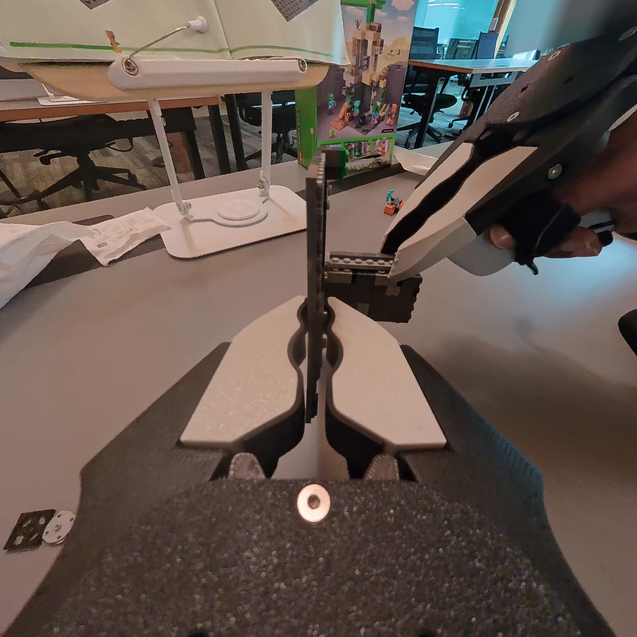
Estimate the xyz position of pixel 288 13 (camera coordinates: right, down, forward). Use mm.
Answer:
(-34, -342, 300)

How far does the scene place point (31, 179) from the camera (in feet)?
7.071

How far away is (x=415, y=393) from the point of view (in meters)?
0.076

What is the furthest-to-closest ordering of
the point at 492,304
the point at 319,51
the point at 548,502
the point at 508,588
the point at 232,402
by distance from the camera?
the point at 319,51, the point at 492,304, the point at 548,502, the point at 232,402, the point at 508,588

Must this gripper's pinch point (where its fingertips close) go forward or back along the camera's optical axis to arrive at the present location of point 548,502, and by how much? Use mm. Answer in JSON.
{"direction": "forward", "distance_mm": 25}

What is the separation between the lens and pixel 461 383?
225 millimetres

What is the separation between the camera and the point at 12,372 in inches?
8.46

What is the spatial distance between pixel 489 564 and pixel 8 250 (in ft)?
1.258

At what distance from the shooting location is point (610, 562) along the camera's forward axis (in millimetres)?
150

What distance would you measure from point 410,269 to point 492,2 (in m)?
6.939

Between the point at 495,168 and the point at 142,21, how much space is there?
1.042ft

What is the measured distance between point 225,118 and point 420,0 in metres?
3.943

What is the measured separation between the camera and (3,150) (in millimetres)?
1073

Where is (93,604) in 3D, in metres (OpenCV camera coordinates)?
(-0.032, 0.040, 0.038)

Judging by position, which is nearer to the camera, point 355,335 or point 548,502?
point 355,335

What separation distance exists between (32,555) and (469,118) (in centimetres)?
459.9

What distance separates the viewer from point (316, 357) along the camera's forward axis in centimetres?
12.0

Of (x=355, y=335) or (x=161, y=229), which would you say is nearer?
(x=355, y=335)

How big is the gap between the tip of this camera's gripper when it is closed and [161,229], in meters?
0.325

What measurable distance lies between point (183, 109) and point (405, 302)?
1.697 meters

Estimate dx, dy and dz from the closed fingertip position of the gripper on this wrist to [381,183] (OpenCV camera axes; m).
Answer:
(0.126, -0.258, 0.387)

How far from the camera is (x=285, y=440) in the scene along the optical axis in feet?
0.233

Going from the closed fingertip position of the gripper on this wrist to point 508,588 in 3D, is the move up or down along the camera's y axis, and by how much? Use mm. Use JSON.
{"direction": "down", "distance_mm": 50}

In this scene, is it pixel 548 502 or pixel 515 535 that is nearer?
pixel 515 535

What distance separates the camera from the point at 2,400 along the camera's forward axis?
0.199 m

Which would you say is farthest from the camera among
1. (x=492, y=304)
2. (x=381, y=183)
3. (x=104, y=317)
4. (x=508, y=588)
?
(x=381, y=183)

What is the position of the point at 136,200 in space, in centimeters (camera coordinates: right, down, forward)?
(-29.6, -19.1, 43.5)
